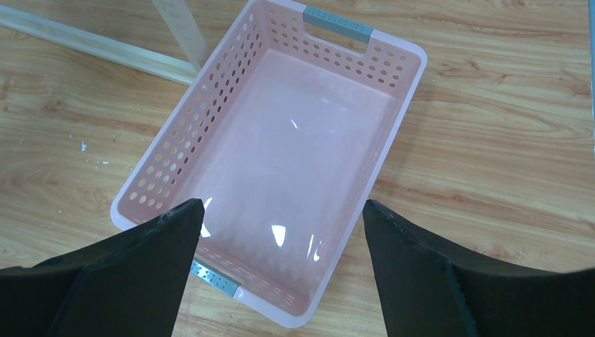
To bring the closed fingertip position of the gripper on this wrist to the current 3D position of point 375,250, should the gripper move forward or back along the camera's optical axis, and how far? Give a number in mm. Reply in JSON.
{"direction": "back", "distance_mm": 22}

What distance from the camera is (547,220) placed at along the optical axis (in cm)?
32.8

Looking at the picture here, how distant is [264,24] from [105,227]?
31.6 cm

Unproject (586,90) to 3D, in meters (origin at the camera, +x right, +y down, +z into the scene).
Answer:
(0.361, -0.094, 0.370)

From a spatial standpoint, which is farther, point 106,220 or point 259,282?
point 106,220

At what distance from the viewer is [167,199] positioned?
34.9 centimetres

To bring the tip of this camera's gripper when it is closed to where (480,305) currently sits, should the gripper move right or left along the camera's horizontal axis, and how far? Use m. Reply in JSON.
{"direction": "right", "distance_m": 0.041}

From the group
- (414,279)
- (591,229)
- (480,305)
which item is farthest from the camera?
(591,229)

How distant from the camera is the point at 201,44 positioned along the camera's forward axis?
1.021 ft

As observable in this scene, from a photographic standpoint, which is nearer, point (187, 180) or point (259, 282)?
point (259, 282)

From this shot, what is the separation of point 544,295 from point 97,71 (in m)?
0.53

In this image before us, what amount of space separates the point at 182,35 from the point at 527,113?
40.4 centimetres

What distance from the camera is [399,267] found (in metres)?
0.10

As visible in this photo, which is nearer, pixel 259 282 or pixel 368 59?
pixel 259 282

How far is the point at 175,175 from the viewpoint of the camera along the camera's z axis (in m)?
0.34

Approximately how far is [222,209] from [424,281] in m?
0.30

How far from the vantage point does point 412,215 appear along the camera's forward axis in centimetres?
34.0

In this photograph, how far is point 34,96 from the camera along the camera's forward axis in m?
0.43

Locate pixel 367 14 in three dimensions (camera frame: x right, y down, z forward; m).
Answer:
(0.104, -0.217, 0.427)

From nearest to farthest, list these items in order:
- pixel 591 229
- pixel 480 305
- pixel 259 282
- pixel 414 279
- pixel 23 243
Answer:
pixel 480 305
pixel 414 279
pixel 259 282
pixel 591 229
pixel 23 243

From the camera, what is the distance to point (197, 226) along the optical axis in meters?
0.14

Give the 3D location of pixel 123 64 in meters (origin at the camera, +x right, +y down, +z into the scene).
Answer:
(-0.240, -0.144, 0.420)

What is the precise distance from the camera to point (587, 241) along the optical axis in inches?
12.55

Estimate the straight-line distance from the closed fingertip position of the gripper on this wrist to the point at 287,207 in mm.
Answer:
204

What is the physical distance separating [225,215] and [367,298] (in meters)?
0.18

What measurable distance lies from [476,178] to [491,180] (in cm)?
1.6

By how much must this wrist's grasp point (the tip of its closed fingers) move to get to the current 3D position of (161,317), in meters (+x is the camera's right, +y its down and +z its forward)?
(-0.040, 0.033, -0.045)
